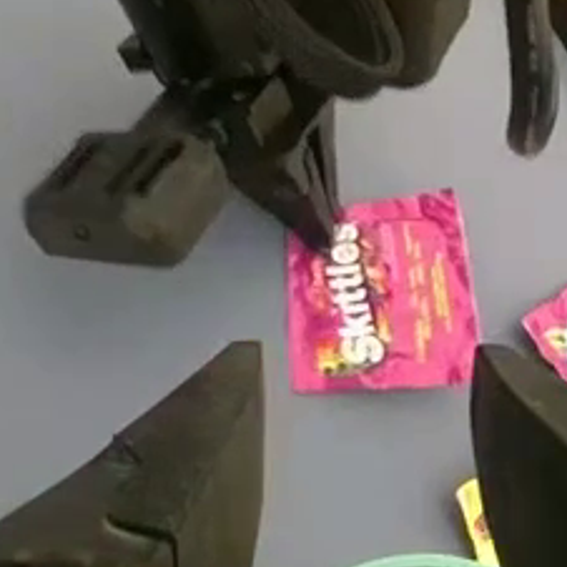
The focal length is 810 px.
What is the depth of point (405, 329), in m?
0.307
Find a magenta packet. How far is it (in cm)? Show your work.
Position in the image: (380, 292)
Edge pixels: (288, 298), (469, 287)
Span in pixels = √((469 - 288)² + (298 - 287)²) = 181 px
Physical span ≈ 7.1 cm
Distance from the camera = focal length × physical span / span in pixels = 810 × 7.1 / 181 = 31.8 cm
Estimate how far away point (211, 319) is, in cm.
29.6
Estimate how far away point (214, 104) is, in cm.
24.7
